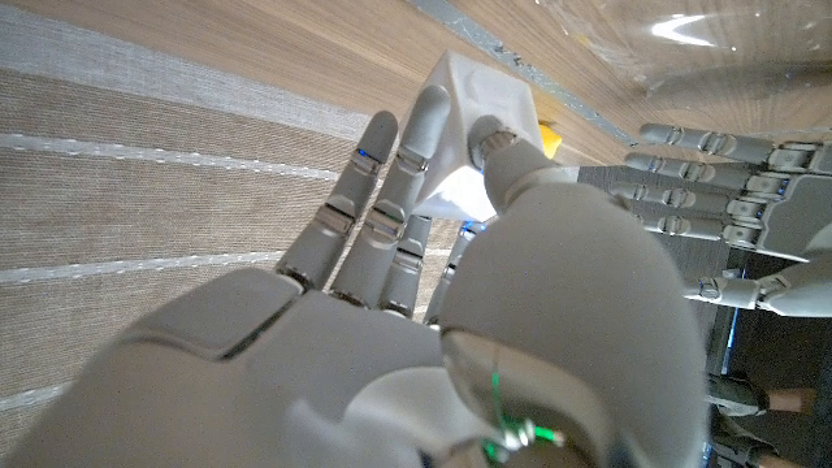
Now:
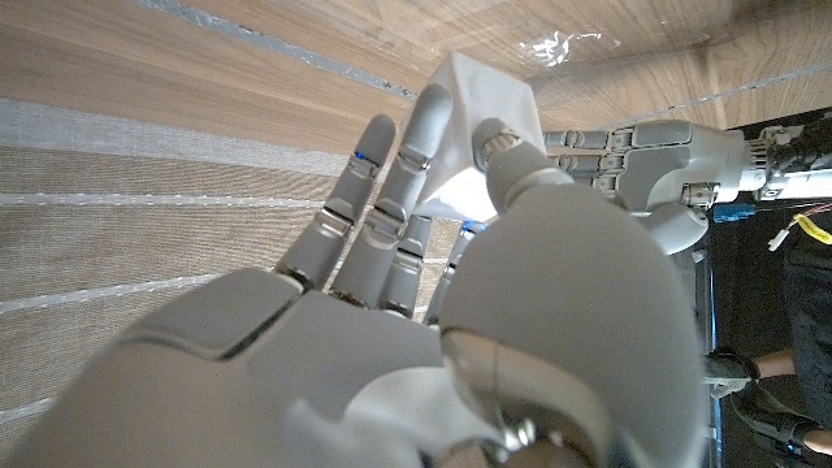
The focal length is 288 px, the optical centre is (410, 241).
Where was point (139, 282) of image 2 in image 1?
[145, 259]
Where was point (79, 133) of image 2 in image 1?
[69, 55]
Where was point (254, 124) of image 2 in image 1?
[297, 73]
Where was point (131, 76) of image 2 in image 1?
out of view
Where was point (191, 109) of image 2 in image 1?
[220, 43]
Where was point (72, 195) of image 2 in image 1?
[60, 141]
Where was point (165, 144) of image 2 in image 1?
[182, 85]
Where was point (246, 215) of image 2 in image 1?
[275, 185]
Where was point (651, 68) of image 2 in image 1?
out of view
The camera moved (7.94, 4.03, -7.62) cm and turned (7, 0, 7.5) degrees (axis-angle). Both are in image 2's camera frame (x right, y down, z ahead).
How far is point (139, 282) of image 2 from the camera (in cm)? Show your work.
In image 1: (145, 259)
Lens distortion: small
With the camera's turn undone = (145, 259) rotated by (-7, 0, -7.5) degrees = (146, 330)
Shift in y = 330 - 282 = 48 px
Pixels from centre = 330 - 241 = 89 px
Depth = (focal length · move down - pixels from centre · move ahead) / shift = (288 · 4.03 - 89 · (-7.62)) / 48 = (1160.64 - (-678.18)) / 48 = 1838.82 / 48 = 38.3 cm
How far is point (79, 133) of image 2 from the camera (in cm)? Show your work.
In image 1: (69, 55)
Lens distortion: small, but non-square pixels can throw off triangulation
Estimated depth ≈ 34.5 cm
